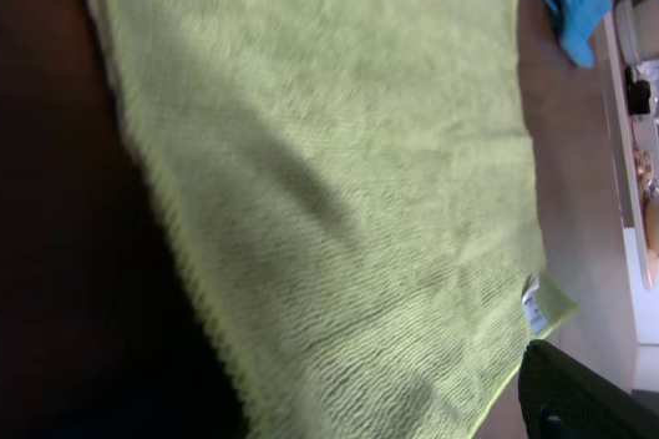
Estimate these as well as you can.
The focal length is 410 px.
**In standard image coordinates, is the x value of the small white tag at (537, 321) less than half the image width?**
No

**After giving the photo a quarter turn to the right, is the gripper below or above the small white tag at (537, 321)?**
Above

